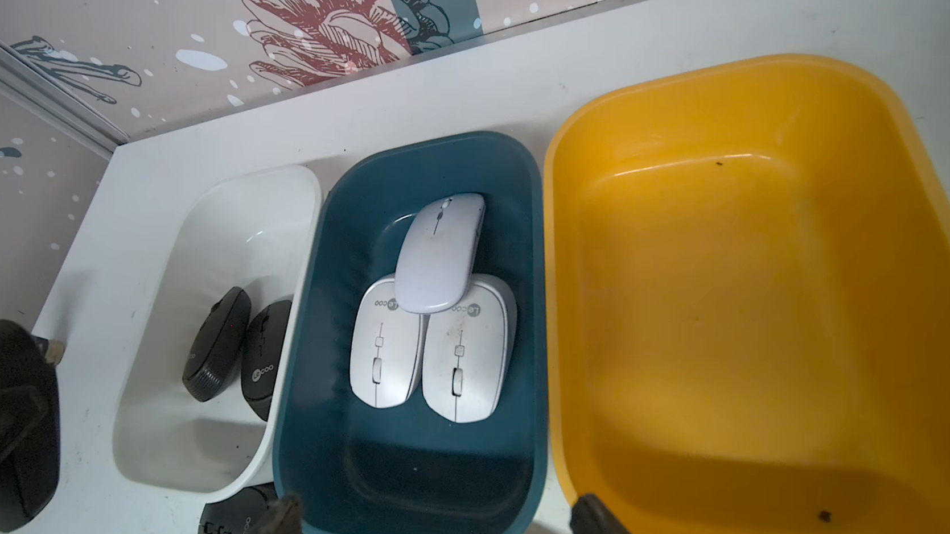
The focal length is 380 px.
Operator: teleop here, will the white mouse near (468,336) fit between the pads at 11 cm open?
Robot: yes
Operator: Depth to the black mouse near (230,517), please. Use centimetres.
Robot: Maybe 27.5 cm.
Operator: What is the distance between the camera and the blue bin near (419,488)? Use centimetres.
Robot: Maybe 25.8 cm.
